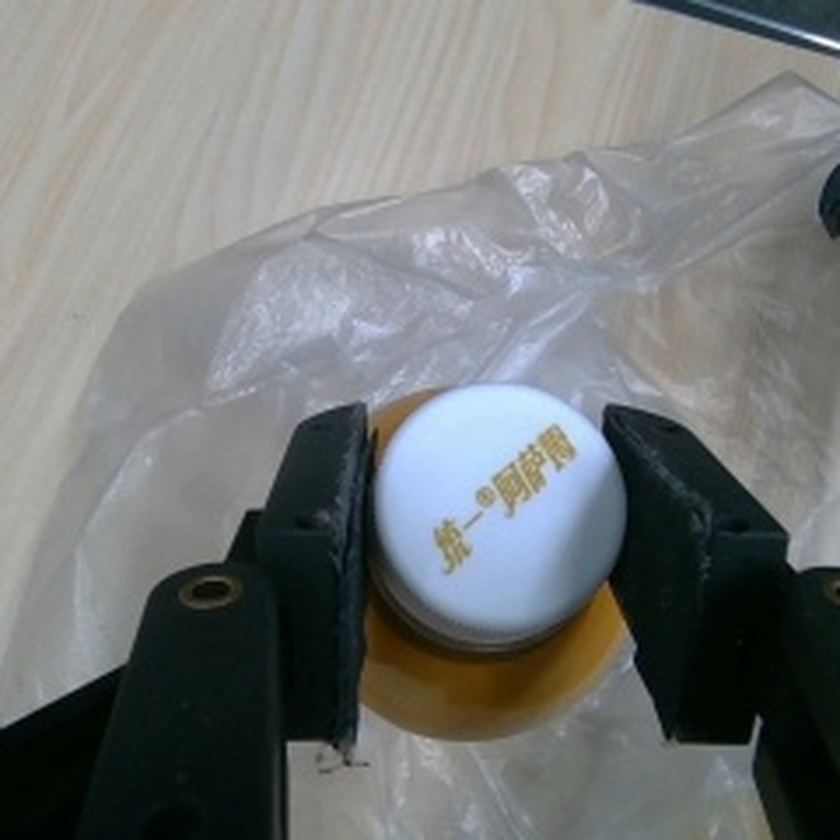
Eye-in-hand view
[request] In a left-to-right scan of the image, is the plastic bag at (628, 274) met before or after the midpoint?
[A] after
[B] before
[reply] [A]
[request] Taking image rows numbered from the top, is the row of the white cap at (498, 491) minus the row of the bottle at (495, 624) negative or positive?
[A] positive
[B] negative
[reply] [B]
